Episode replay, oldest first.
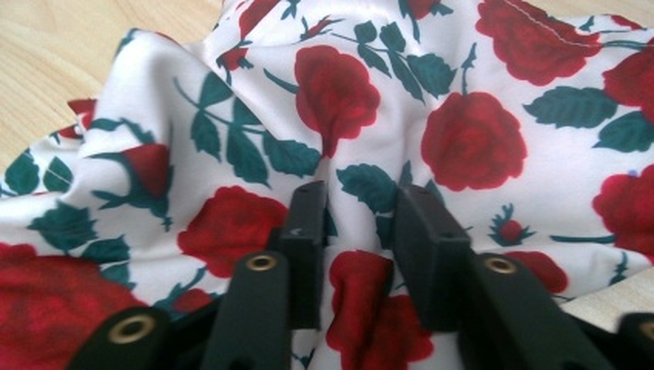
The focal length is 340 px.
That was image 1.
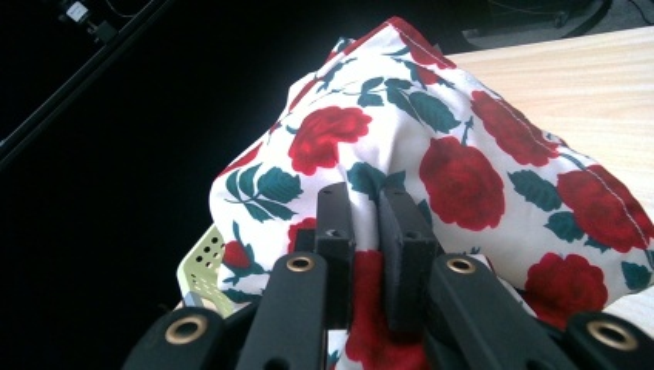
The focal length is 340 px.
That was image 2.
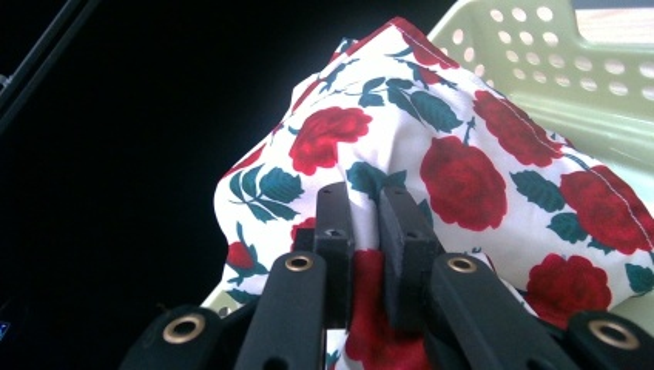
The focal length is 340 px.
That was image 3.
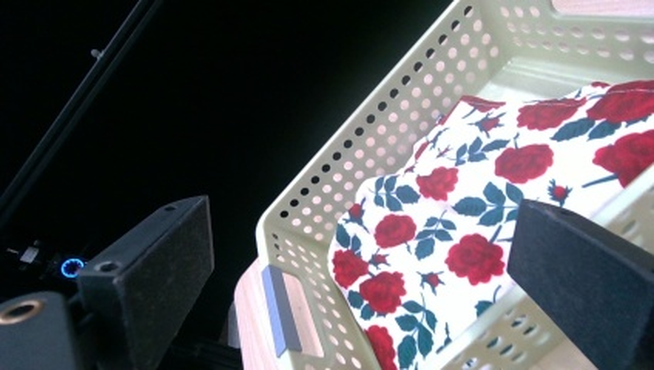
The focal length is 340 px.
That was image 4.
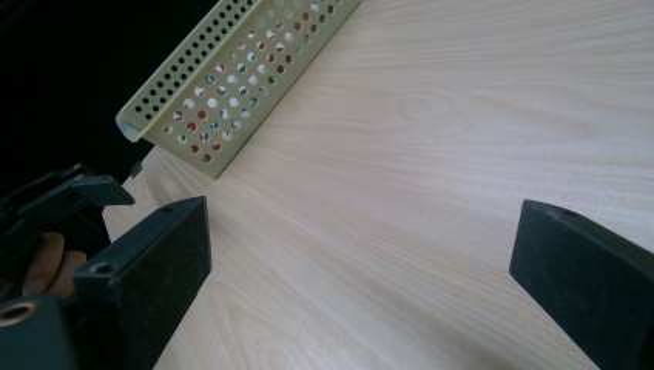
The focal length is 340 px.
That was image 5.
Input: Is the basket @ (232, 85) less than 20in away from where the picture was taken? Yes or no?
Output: Yes
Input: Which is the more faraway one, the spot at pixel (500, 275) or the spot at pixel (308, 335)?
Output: The spot at pixel (308, 335)
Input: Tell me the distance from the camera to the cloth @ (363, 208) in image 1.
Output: 3.5in
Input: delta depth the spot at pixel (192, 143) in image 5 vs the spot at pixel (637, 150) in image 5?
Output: 7.4in
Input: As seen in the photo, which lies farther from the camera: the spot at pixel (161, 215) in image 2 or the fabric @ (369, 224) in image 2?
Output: The spot at pixel (161, 215) in image 2
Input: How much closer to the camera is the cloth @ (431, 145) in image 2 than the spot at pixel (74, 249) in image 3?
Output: 27.7in
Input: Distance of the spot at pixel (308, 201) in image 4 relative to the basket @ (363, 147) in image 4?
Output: 2.9in
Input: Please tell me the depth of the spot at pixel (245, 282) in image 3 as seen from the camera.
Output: 5.1in
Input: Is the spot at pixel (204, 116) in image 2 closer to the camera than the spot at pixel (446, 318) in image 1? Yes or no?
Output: No
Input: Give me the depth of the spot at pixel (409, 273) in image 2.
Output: 2.9in
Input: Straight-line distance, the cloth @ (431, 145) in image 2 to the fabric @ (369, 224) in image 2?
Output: 1.5in
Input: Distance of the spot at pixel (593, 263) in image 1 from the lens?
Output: 3.2in
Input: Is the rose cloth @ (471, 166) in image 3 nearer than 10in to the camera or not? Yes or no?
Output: Yes
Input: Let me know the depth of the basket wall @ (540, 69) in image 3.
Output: 8.2in
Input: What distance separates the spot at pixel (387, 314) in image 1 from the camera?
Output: 3.3in
